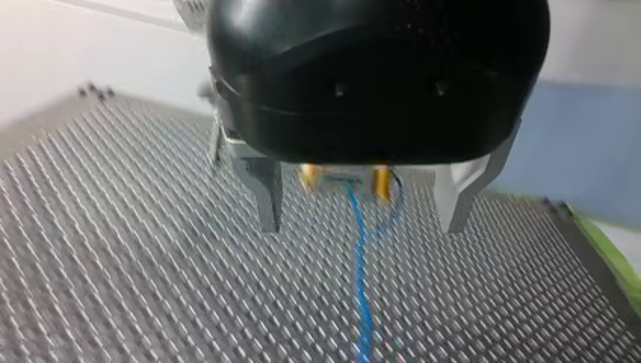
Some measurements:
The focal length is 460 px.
Operator: In this picture, how far from the camera is the spot at [210, 142]?
Robot: approximately 662 mm
Operator: i need the depth for the spot at [219, 173]
Robot: approximately 595 mm
Operator: Identify the one closer to the camera: the spot at [622, 89] or the spot at [203, 303].
Robot: the spot at [203, 303]
Operator: how far away is the spot at [445, 297] from the camera in this shot
Robot: approximately 479 mm
Operator: How far away from the viewer does the spot at [535, 145] sit?
Robot: approximately 1095 mm
Operator: Measure the straight-line distance from the spot at [203, 303] to the spot at [535, 145].
Robot: approximately 951 mm
Operator: How far is the spot at [445, 297] to the spot at [40, 136]?
Robot: approximately 515 mm
Operator: Tell me if the spot at [40, 136] is beyond 720 mm from the camera. True or false?
Robot: false
